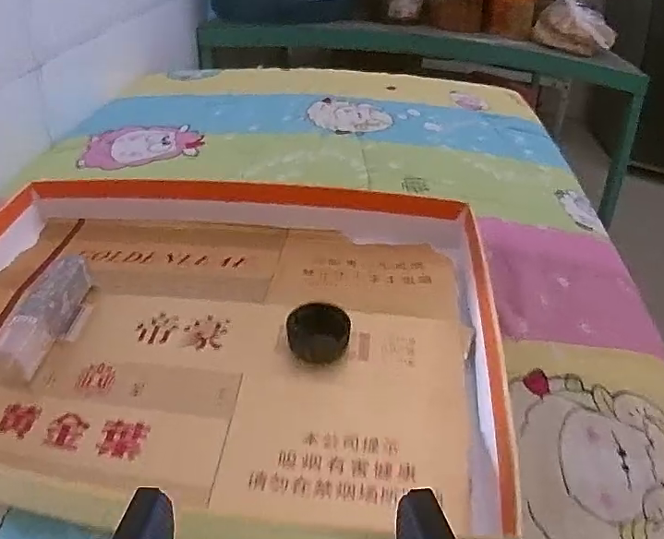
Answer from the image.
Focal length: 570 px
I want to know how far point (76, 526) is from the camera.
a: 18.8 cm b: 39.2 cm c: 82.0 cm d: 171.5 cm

a: 18.8 cm

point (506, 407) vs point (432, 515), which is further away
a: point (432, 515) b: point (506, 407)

b: point (506, 407)

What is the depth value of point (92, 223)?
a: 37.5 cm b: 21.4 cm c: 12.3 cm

a: 37.5 cm

